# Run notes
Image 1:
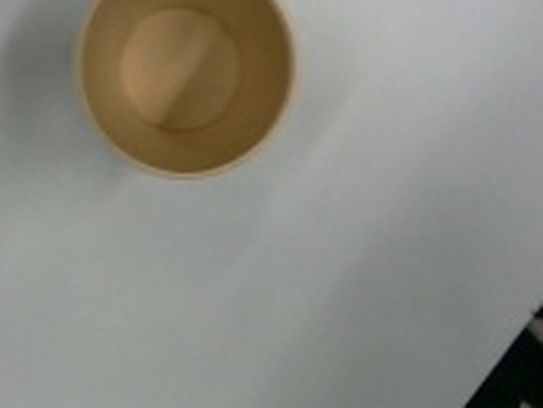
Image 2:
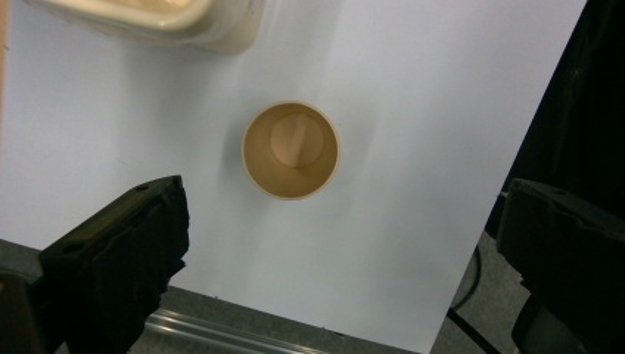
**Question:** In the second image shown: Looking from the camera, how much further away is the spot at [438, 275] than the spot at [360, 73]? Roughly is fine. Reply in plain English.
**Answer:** The extra depth of the spot at [438, 275] over the spot at [360, 73] is 0.05 m.

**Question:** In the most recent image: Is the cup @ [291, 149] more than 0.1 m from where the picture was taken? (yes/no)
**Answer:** Yes.

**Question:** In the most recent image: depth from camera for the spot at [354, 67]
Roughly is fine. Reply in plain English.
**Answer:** The distance between the camera and the spot at [354, 67] comes out to 0.30 m.

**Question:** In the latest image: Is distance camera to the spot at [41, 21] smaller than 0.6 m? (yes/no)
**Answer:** Yes.

